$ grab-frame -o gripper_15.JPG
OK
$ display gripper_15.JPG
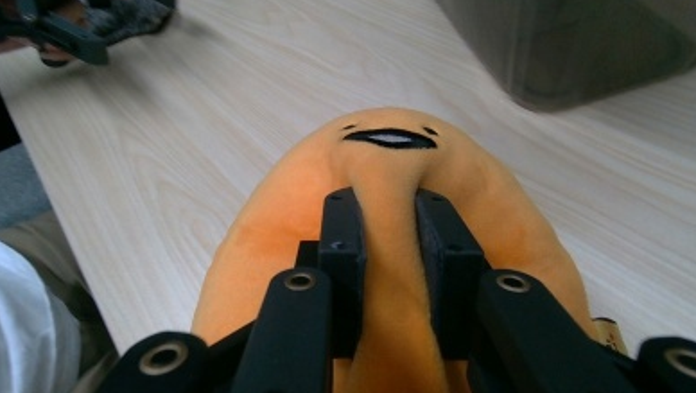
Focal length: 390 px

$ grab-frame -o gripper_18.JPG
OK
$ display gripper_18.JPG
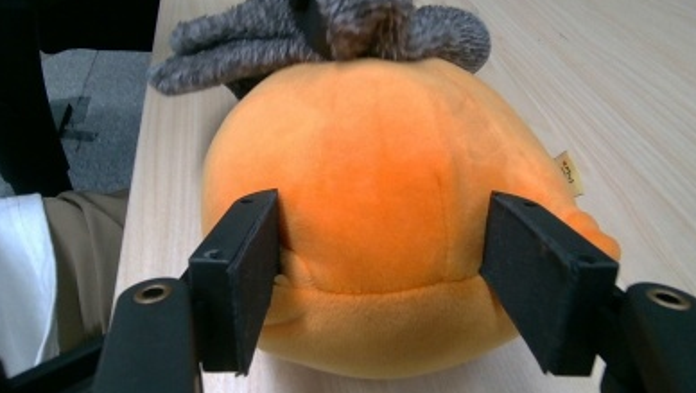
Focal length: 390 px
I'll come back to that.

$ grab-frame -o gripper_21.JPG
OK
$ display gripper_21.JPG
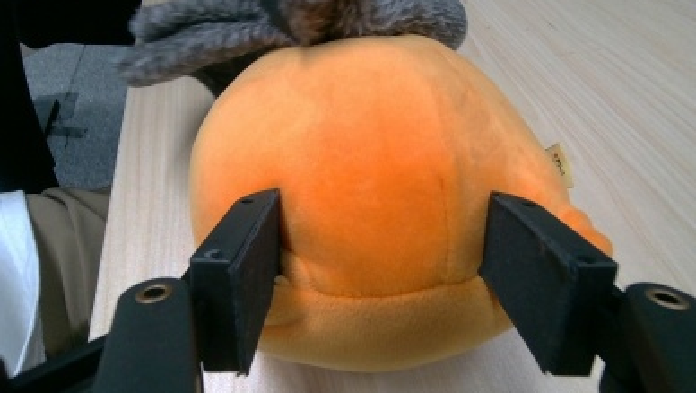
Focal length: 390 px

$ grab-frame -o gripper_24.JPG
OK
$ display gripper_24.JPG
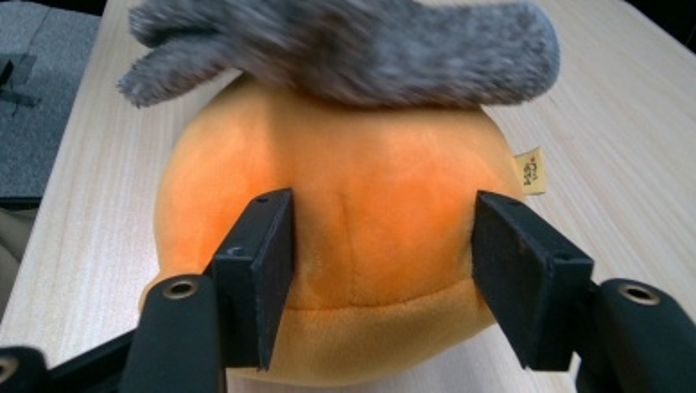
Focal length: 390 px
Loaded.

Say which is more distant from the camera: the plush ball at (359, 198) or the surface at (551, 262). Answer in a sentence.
That would be the plush ball at (359, 198).
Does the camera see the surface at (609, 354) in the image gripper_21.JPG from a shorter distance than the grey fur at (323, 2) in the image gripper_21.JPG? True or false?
True.
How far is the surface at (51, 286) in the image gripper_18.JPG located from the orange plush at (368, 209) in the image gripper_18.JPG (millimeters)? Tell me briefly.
Approximately 252 mm.
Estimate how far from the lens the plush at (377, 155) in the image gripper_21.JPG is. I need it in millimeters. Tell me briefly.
Roughly 91 mm.
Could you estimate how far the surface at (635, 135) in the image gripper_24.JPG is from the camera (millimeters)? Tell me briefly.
316 mm, roughly.
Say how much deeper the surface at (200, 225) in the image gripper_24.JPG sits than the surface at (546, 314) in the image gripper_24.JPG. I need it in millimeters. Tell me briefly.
Approximately 23 mm.
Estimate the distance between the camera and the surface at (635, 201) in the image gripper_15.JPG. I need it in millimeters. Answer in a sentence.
It's roughly 199 mm from the lens.
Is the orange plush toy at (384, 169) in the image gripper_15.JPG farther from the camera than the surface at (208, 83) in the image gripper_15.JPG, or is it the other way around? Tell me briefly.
Looks like the surface at (208, 83) in the image gripper_15.JPG.
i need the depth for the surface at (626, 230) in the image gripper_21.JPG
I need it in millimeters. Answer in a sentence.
I'd say 200 mm.
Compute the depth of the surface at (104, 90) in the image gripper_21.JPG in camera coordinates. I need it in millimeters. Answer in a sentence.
The depth is 1285 mm.
